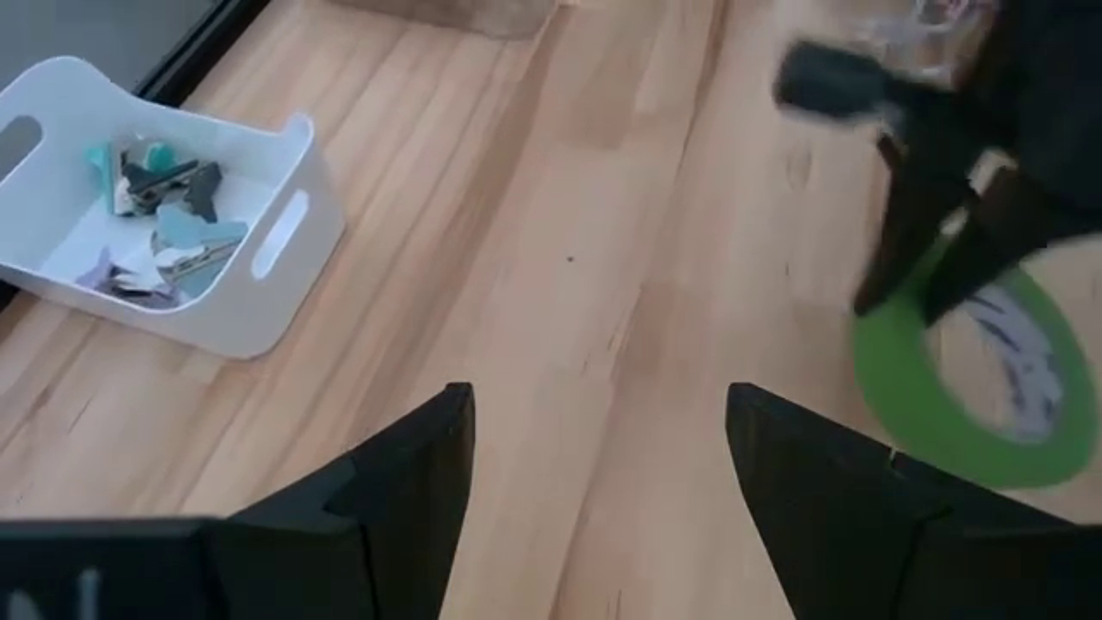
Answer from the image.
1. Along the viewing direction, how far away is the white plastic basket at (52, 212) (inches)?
About 14.3 in
